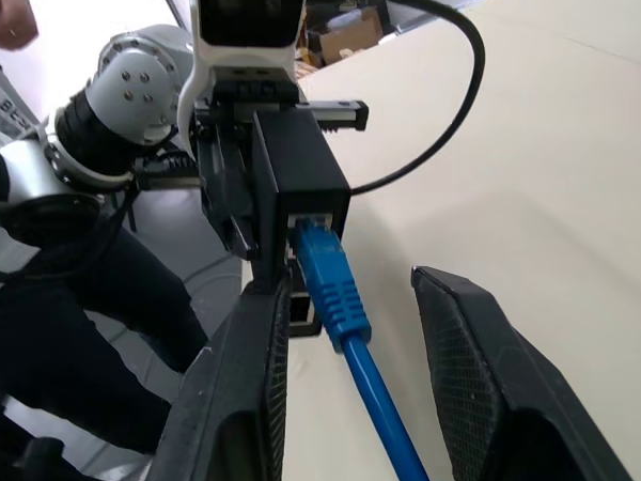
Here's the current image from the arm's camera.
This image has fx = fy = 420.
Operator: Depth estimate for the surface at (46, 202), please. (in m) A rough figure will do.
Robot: 0.27 m.
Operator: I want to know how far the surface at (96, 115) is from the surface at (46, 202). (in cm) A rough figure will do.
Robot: 7 cm.
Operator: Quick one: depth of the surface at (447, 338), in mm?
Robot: 78 mm.
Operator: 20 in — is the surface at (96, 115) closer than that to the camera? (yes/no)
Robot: Yes.
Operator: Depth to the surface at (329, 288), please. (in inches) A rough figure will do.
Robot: 4 in.
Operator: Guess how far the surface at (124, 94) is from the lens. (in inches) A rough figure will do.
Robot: 9 in.
